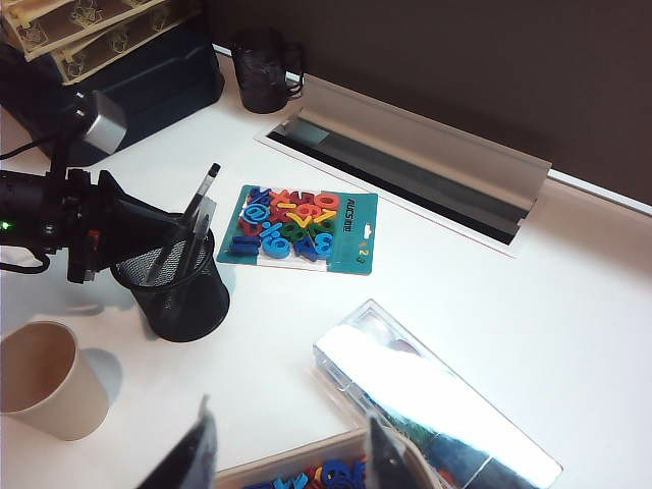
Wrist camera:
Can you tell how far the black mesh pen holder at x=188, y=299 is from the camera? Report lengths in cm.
Approximately 42.2 centimetres

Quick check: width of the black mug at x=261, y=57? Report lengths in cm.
Approximately 10.1 centimetres

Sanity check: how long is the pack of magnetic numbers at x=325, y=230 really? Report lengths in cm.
Approximately 17.7 centimetres

